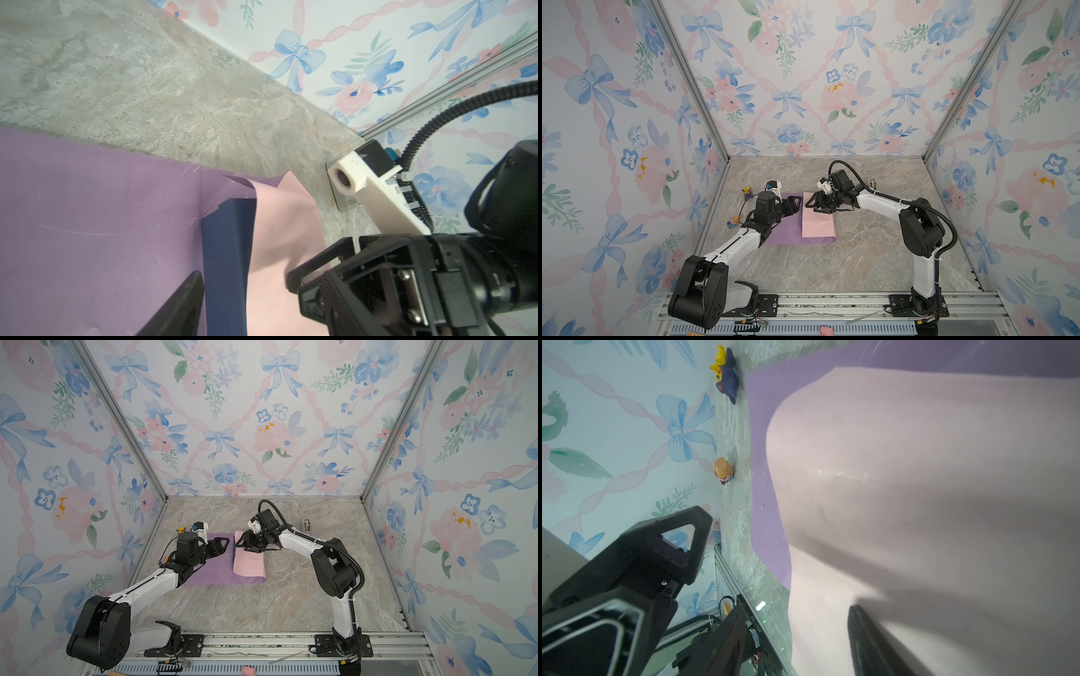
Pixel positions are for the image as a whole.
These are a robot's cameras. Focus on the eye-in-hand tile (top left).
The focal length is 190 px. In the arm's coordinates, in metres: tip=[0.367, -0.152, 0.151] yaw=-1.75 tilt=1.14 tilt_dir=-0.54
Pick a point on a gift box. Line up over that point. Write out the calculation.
Gift box: at (224, 255)
Where the gripper would land: (177, 289)
Error right in the image: about 0.022 m
Error up in the image: about 0.024 m
Image right, in the arm's axes = (cos(yaw), sin(yaw)) = (cos(-1.75), sin(-1.75)) = (-0.178, -0.984)
Image up, in the arm's axes = (-sin(yaw), cos(yaw)) = (0.984, -0.178)
Move = error right * image right + error up * image up = 0.022 * (-0.178, -0.984) + 0.024 * (0.984, -0.178) = (0.020, -0.026) m
Target = tip + move = (0.367, -0.152) + (0.020, -0.026) = (0.387, -0.178) m
Distance to move = sqrt(0.020^2 + (-0.026)^2) = 0.033 m
Already lined up (within 0.02 m)? 0.033 >= 0.02, so no
